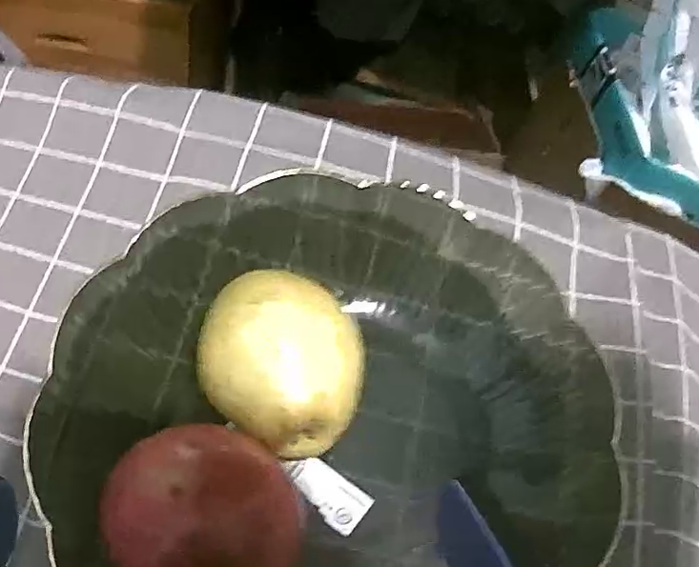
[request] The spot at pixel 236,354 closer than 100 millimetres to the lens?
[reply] no
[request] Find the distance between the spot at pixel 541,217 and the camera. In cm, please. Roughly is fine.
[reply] 34 centimetres
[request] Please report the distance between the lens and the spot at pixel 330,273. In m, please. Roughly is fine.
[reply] 0.29 metres
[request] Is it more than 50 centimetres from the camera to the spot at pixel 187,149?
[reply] no
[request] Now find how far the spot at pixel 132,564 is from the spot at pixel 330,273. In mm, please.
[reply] 169 millimetres
